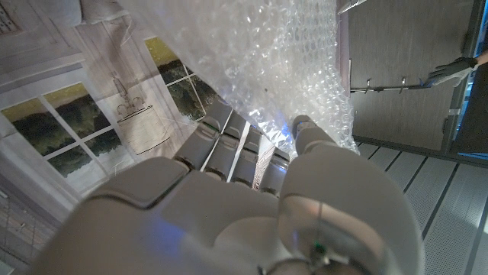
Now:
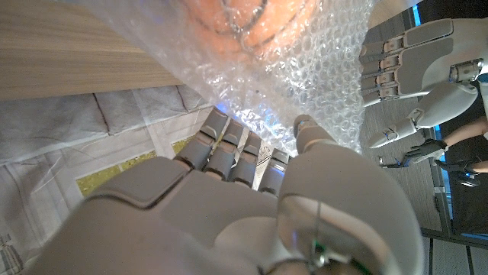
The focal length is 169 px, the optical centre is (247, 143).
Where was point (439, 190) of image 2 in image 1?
[453, 112]
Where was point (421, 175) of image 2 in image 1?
[441, 96]
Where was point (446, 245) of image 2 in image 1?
[438, 162]
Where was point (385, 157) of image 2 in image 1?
[409, 77]
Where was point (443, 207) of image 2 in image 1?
[450, 129]
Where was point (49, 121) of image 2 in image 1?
out of view
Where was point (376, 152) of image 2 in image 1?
[401, 71]
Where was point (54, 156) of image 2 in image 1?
[127, 19]
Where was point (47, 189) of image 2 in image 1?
[128, 44]
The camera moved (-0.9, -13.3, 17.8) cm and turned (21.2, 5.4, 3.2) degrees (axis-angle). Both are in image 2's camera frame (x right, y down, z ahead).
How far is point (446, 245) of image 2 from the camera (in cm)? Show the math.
Match in image 1: (438, 162)
Lens distortion: small, but non-square pixels can throw off triangulation
Depth by eye ≈ 142.3 cm
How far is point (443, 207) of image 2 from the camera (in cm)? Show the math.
Match in image 1: (450, 129)
Lens distortion: small, but non-square pixels can throw off triangulation
Depth by eye ≈ 144.3 cm
